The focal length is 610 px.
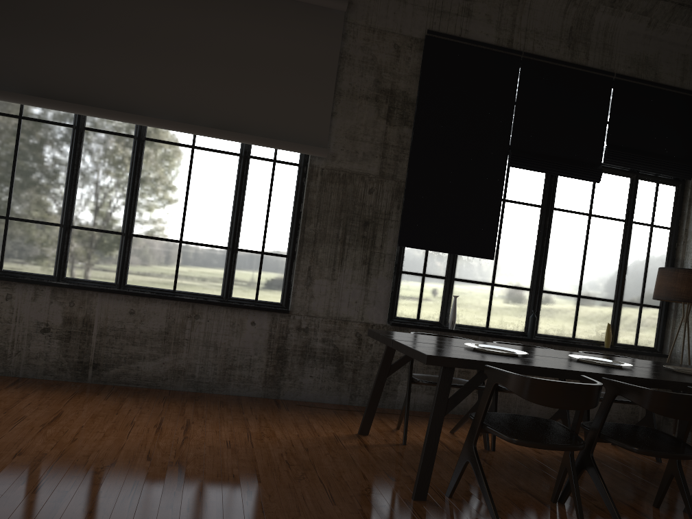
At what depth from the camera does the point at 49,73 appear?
6.21m

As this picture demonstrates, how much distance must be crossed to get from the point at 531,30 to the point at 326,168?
10.0 ft

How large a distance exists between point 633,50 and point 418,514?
6529mm

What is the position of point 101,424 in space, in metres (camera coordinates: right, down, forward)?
(-1.99, 1.35, 4.91)

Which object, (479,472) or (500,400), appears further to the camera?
(500,400)

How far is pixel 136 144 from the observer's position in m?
6.48

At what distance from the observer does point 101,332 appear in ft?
20.8

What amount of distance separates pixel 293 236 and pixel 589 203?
3773 millimetres

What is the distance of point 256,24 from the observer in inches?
261

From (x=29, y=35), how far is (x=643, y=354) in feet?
25.9

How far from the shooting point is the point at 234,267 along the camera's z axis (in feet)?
22.1

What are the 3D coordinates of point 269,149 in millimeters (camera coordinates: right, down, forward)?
(-848, -1221, 6820)

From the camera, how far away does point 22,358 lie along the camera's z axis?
243 inches

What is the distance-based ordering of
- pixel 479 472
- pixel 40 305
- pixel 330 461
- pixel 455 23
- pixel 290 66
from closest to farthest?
pixel 479 472
pixel 330 461
pixel 40 305
pixel 290 66
pixel 455 23

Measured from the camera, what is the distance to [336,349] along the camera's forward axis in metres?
6.88

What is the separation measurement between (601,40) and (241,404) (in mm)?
6107

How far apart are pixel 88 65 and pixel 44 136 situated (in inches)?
33.7

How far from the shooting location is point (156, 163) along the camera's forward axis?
6.56 meters

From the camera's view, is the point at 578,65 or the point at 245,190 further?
the point at 578,65

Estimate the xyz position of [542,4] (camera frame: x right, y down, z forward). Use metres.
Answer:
(2.35, -3.05, 7.38)

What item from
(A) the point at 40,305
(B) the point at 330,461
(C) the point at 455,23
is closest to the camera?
(B) the point at 330,461

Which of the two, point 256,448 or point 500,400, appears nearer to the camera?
point 256,448

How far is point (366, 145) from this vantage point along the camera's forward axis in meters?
6.95
